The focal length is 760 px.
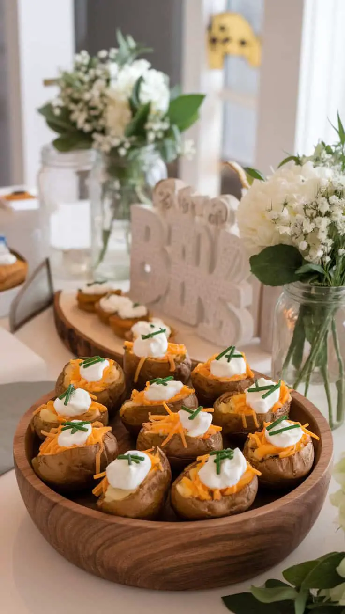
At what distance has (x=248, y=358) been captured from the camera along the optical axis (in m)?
1.42

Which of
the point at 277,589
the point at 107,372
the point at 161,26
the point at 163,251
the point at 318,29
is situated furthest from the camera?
the point at 161,26

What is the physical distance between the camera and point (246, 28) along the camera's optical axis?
112 inches

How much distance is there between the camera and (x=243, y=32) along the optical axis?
282 cm

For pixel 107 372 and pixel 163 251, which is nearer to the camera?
pixel 107 372

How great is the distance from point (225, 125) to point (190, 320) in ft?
6.02

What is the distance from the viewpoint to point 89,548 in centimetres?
82

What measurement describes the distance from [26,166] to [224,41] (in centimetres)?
99

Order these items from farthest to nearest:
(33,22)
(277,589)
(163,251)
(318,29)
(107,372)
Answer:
(33,22), (318,29), (163,251), (107,372), (277,589)

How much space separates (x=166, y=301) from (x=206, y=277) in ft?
0.49

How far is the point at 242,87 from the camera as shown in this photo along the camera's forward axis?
9.79 ft

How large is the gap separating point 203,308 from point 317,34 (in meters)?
1.02

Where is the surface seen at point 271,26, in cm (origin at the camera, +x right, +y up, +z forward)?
(29, 82, 222)

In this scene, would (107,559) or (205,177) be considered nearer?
(107,559)

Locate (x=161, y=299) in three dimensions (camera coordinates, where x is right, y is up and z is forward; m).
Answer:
(-0.02, 0.02, 1.61)

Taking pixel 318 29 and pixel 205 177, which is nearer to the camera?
pixel 318 29

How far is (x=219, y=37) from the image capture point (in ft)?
9.27

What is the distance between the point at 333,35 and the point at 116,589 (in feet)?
5.70

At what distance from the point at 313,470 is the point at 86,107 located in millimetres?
1128

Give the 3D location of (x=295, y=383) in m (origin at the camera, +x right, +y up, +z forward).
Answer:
(0.19, -0.12, 1.17)

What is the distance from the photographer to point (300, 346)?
1.16 m

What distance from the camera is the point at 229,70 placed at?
3033 millimetres

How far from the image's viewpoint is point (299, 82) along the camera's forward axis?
85.4 inches
